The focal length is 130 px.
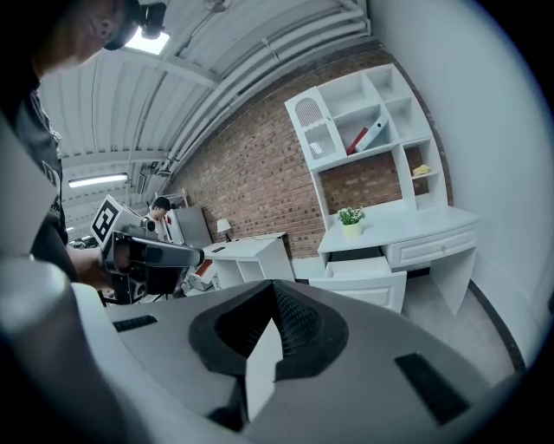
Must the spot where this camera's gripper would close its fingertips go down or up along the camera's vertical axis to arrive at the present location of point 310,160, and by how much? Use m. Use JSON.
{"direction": "up", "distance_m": 0.494}

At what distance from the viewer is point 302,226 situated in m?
1.452

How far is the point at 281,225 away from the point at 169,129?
2560 millimetres

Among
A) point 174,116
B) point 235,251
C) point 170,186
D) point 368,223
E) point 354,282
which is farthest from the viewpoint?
point 170,186

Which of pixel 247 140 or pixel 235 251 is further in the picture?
pixel 247 140

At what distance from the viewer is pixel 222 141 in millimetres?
1766

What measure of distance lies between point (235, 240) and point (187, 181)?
1.828 metres

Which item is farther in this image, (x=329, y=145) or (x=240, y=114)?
(x=240, y=114)

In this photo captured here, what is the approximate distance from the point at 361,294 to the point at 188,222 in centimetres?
243.7

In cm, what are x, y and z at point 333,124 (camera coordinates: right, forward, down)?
(43.9, 79.4, -68.5)

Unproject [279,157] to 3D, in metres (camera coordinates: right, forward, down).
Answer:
(0.058, 1.400, -0.681)

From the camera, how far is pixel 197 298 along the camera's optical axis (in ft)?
0.215

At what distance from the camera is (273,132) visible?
1.358 metres

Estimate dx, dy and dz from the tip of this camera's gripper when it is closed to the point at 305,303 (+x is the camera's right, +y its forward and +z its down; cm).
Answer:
(2.6, -3.7, -0.1)

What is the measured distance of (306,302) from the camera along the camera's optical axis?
7.1cm

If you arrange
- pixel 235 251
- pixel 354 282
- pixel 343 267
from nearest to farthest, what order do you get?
pixel 354 282
pixel 343 267
pixel 235 251

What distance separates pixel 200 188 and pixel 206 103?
1.487 meters

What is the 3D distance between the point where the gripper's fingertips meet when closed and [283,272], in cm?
138.5

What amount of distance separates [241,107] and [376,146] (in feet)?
5.712

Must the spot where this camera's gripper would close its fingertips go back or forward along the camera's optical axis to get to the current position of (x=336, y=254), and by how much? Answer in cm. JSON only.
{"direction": "forward", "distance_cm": 81.3}

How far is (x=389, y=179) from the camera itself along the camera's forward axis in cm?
91.7

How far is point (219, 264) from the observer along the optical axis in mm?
1593

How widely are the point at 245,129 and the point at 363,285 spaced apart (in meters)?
1.948

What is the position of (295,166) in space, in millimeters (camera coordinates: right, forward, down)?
(231, 1335, -552)

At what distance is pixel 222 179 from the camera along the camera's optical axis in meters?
1.907

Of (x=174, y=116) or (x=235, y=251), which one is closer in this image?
(x=235, y=251)

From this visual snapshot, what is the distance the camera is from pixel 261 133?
4.692ft
